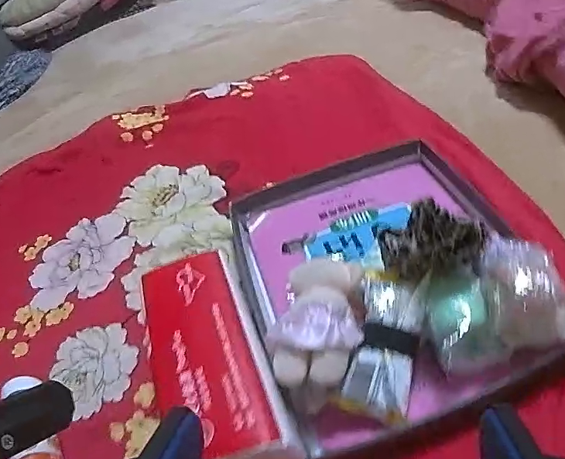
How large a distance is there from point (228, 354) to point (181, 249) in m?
0.245

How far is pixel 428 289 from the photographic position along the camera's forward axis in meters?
0.323

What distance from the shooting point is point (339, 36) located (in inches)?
37.89

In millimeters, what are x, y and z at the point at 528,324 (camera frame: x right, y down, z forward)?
(167, 63, 289)

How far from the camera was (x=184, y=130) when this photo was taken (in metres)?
0.729

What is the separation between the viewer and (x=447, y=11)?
99.2cm

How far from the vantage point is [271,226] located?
0.504 metres

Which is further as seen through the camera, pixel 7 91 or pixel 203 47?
pixel 7 91

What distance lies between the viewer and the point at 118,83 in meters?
1.064

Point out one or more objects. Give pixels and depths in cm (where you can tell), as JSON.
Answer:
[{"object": "white bottle", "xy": [36, 451]}, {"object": "shallow grey tray", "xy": [453, 394], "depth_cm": 31.1}, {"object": "pink dress", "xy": [315, 322], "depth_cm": 31.6}, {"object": "red box", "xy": [210, 358], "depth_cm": 29.4}, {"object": "leopard-print scrunchie", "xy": [431, 237], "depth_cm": 30.5}]

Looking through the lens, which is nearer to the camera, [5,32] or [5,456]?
[5,456]

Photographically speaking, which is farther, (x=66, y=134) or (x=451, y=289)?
(x=66, y=134)

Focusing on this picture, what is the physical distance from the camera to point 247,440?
0.805 feet

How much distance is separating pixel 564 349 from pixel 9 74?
1.814 m

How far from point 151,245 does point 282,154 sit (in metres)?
0.205

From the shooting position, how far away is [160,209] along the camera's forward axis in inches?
23.22

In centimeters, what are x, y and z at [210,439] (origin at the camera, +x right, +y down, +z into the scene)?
(-4.3, 11.7, 24.9)

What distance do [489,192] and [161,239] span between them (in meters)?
0.369
